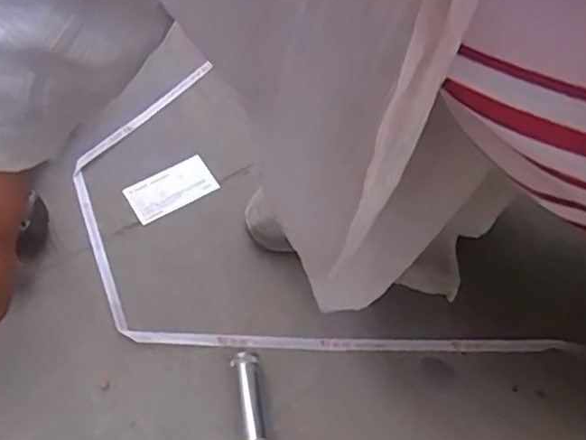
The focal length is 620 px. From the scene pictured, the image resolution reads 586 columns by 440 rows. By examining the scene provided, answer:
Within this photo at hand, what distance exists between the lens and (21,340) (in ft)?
1.829

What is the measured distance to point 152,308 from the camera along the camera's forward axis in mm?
572

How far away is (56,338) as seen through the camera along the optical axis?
573mm

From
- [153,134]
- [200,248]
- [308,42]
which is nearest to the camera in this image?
[308,42]

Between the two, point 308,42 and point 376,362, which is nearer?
point 308,42

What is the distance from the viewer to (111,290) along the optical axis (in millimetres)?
582

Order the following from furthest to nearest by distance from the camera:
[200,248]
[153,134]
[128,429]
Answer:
[153,134] → [200,248] → [128,429]

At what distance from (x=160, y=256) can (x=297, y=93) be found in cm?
36.3

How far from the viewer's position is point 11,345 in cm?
55.2

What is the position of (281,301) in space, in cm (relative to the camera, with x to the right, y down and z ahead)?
(-1.2, 7.8, 57.9)

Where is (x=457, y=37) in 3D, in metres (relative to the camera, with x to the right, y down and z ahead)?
(0.056, -0.061, 0.221)

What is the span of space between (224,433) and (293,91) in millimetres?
338

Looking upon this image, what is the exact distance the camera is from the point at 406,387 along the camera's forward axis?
55.3cm

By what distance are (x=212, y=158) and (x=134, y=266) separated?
150mm

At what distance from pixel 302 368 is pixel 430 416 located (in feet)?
0.396

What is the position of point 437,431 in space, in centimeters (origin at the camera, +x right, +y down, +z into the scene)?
(12.7, 18.7, 53.8)

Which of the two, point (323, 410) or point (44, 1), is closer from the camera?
point (44, 1)

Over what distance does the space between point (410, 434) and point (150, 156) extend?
38.9 centimetres

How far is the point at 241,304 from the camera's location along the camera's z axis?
1.897ft

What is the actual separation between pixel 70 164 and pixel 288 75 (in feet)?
1.455

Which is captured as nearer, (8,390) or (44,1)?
(44,1)

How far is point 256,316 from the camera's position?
572mm

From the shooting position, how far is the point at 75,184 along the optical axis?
646 millimetres
